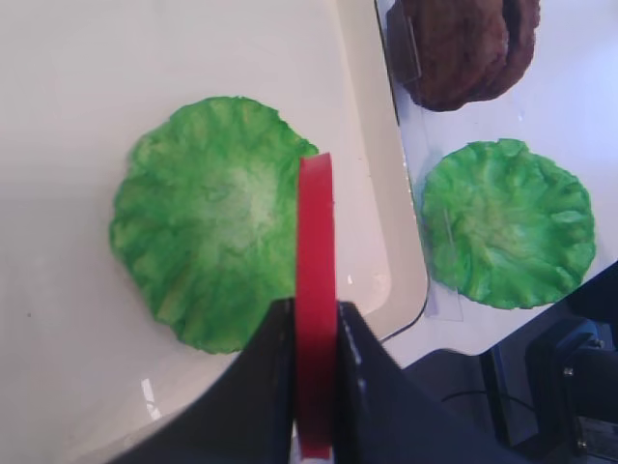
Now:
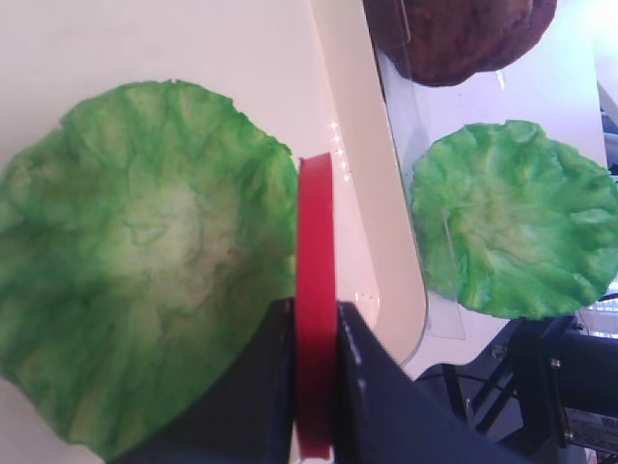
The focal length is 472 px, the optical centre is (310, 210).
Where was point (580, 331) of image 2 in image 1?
[598, 347]
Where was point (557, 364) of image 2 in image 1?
[569, 373]
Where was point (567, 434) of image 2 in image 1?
[580, 443]
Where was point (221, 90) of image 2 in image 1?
[272, 105]
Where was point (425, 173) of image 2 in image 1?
[435, 182]
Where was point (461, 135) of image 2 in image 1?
[464, 152]
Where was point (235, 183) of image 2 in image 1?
[276, 169]
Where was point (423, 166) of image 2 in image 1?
[434, 177]
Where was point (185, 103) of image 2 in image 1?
[246, 112]
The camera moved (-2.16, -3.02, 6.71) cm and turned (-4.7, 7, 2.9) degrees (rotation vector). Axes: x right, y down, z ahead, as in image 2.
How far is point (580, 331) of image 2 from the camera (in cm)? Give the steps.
Match in image 1: (598, 347)
Lens distortion: small
Without the rotation = (598, 347) rotated by (4.7, -7, -2.9) degrees = (525, 287)
Parallax in x = 525 - 580 = -55 px
Pixels from centre = 525 - 310 = 215 px
Depth = (focal length * move right - pixels from centre * move ahead) / parallax = (472 * (-2.16) - 215 * 6.71) / (-55) = (-1019.52 - 1442.65) / (-55) = -2462.17 / (-55) = 44.8 cm
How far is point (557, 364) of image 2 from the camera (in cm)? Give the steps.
Match in image 1: (569, 373)
Lens distortion: small
Without the rotation = (569, 373) rotated by (4.7, -7, -2.9) degrees = (500, 312)
Parallax in x = 500 - 557 = -57 px
Pixels from centre = 500 - 310 = 190 px
Depth = (focal length * move right - pixels from centre * move ahead) / parallax = (472 * (-2.16) - 190 * 6.71) / (-57) = (-1019.52 - 1274.9) / (-57) = -2294.42 / (-57) = 40.3 cm
